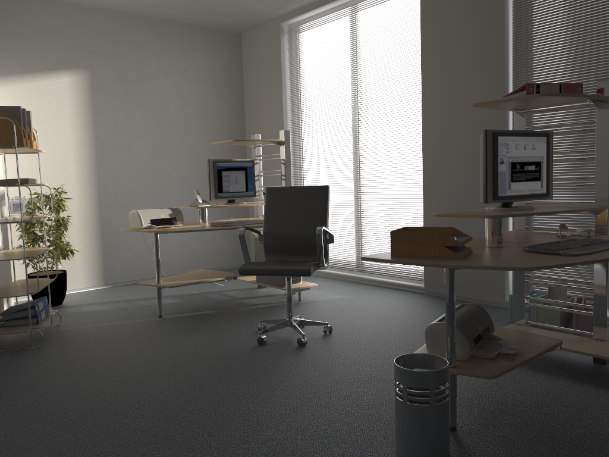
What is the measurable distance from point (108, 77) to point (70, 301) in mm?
2418

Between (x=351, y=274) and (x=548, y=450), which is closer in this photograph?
(x=548, y=450)

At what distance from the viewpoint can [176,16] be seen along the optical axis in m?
6.00

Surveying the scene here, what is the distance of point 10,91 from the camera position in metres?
5.09

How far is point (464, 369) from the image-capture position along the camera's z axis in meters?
2.18

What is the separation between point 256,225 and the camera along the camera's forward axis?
437cm

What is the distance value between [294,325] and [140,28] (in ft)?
13.4

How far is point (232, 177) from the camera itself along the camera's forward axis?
488cm

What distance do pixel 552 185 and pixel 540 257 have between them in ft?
3.06

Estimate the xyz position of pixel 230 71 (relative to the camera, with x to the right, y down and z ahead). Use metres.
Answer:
(-0.94, -2.00, 6.69)

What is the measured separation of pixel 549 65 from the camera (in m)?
3.95

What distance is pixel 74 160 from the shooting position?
551 cm

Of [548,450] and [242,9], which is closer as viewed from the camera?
[548,450]

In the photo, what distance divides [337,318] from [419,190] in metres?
1.55

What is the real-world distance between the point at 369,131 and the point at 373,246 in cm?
117

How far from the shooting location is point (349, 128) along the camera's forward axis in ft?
18.8

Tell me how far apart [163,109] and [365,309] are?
3.44 meters

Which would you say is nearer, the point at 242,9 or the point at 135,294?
the point at 135,294

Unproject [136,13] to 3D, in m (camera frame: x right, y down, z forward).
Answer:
(-1.86, -2.38, 5.83)

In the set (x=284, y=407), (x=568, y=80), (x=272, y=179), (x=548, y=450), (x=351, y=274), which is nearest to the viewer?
(x=548, y=450)

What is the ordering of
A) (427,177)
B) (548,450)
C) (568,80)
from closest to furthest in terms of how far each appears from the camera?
(548,450)
(568,80)
(427,177)

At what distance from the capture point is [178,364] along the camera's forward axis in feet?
10.5

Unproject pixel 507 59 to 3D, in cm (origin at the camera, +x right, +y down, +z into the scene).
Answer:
(159, -133, 415)
